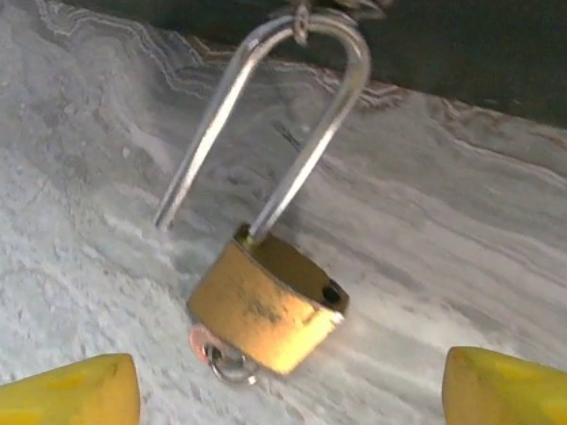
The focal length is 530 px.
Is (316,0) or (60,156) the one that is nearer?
(316,0)

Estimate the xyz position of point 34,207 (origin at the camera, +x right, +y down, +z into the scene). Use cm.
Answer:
(-7.5, -0.2, 16.0)

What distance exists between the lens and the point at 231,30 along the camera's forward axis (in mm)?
125

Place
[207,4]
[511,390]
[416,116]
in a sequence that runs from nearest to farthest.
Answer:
[511,390] < [207,4] < [416,116]

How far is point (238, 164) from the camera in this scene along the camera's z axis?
0.142 metres

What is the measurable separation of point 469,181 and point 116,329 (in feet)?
0.336

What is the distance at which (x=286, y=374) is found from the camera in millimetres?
136

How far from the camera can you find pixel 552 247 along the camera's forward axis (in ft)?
0.393

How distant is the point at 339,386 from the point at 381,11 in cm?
9.1

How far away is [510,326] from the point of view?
122 mm

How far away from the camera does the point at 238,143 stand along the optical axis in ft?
0.468

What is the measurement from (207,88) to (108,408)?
9.0 centimetres

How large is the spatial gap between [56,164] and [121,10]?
0.166ft

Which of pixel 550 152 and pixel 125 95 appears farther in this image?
pixel 125 95

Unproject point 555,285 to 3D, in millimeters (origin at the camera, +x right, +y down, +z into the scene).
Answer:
(61, 16, 119)

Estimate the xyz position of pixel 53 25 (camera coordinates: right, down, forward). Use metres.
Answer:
(-0.072, -0.059, 0.162)

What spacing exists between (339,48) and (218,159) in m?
0.046

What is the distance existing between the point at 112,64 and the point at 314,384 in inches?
4.19

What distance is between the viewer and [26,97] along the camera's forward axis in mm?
163

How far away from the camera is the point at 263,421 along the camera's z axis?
0.138m

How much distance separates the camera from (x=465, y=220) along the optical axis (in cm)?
12.5

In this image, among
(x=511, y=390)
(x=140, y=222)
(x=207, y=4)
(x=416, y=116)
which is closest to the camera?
(x=511, y=390)

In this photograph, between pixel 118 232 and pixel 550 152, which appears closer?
pixel 550 152
